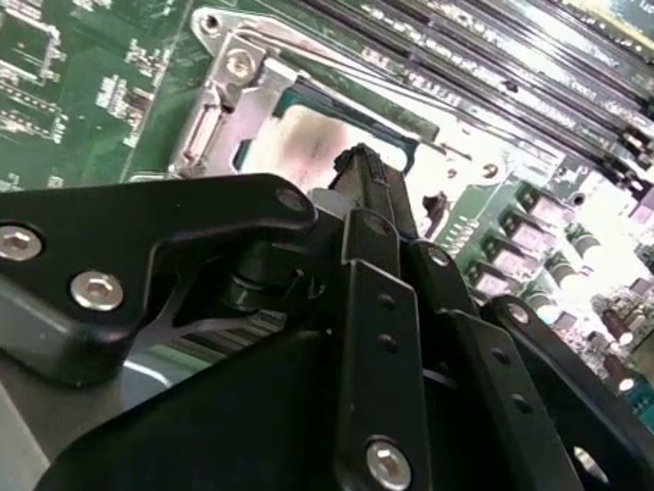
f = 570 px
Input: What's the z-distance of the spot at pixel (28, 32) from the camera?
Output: ~0.159 m
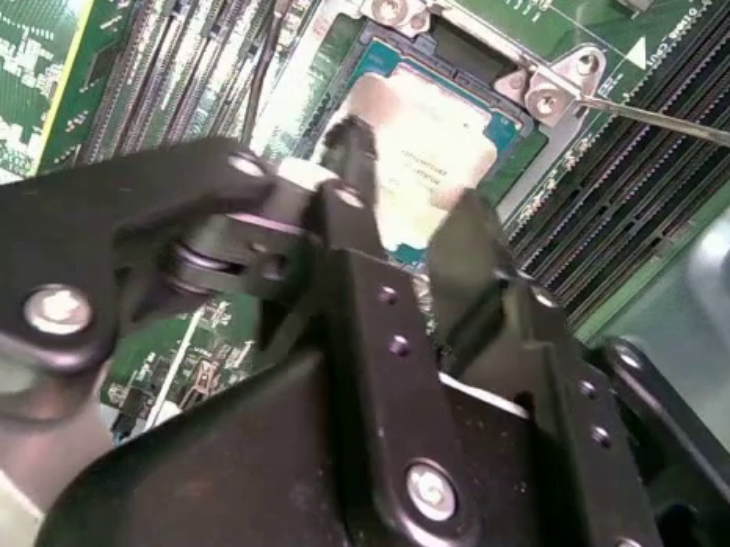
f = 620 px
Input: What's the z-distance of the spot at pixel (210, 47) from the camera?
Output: ~0.153 m
